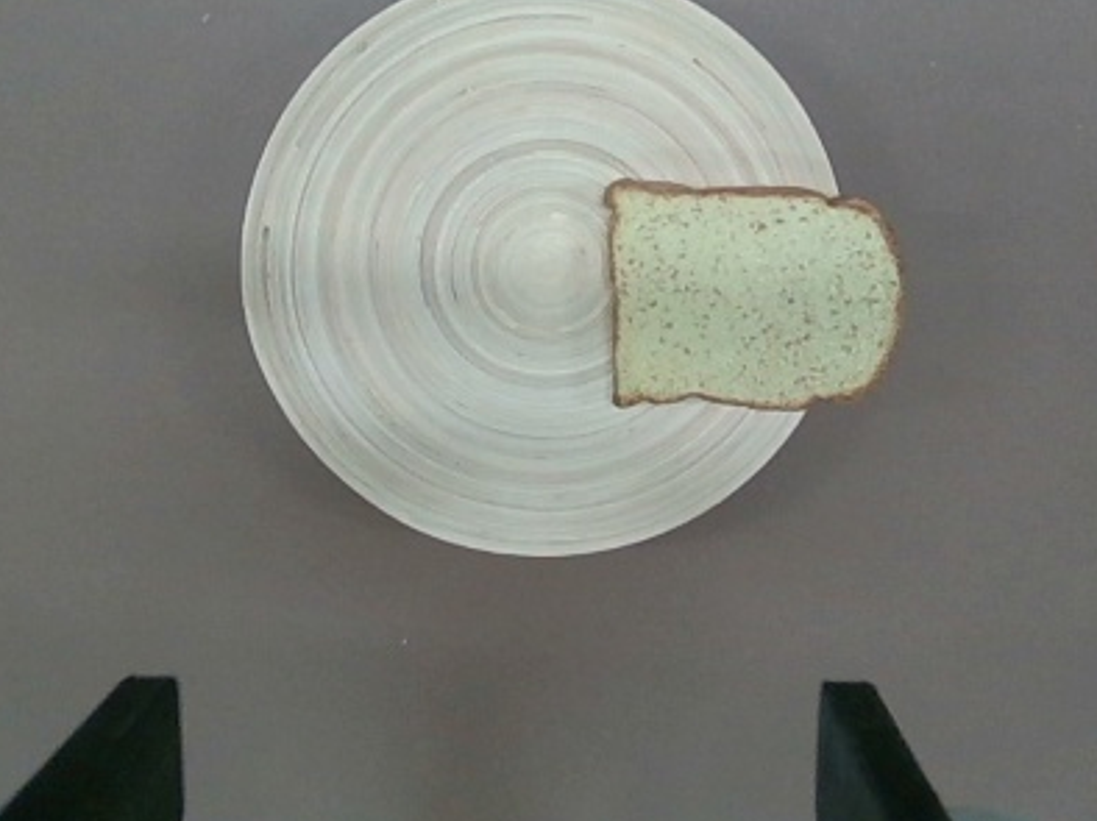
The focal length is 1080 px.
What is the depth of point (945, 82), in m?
0.551
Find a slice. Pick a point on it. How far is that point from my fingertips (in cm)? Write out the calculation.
Where the fingertips would meet: pixel (506, 701), depth ≈ 16.4 cm
Slice: pixel (753, 301), depth ≈ 52.7 cm
Ahead = object depth − fingertip depth = 52.7 − 16.4 = 36.3 cm
Right of the fingertips ≈ 9.8 cm
Down from the fingertips ≈ -5.8 cm
Straight-line distance = √(ahead² + right² + down²) = √(36.3² + 9.8² + (-5.8)²) = 38.0 cm
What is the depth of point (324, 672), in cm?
62.6
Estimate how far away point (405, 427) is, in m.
0.568
